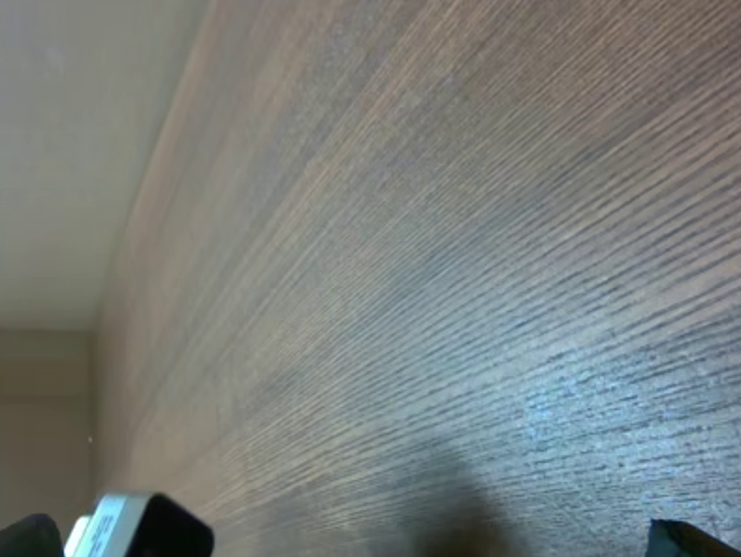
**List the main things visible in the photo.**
Brown wood-grain surface, pale plain surface, black and whitish parts at the bottom edge

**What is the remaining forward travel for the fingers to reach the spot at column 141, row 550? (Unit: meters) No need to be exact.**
0.09 m.

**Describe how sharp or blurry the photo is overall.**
Soft and somewhat blurry

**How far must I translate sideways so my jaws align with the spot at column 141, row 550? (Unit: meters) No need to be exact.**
Left 0.08 m.

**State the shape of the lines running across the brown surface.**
Long, thin and roughly straight

